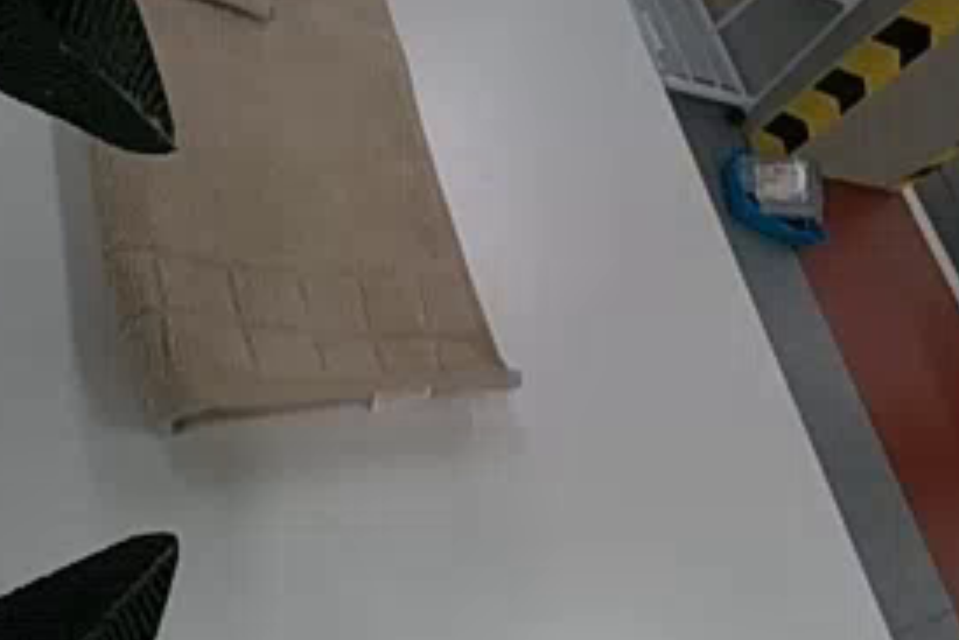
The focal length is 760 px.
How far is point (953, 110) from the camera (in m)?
2.295
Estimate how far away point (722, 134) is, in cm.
226.6
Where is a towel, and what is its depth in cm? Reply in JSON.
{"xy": [302, 239], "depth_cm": 32.8}
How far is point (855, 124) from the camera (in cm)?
224.0
